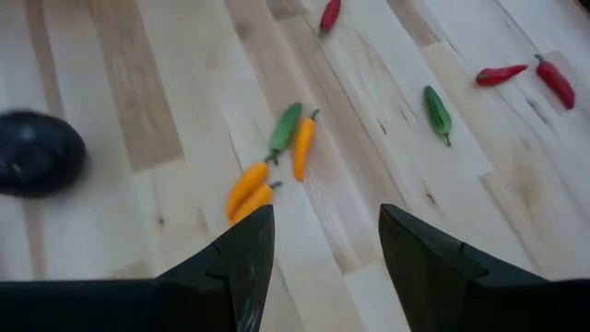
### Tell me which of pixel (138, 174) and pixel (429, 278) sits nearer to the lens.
pixel (429, 278)

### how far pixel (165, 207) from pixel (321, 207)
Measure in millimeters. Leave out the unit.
131

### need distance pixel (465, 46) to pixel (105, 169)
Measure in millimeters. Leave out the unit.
380

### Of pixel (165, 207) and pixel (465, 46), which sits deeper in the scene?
pixel (465, 46)

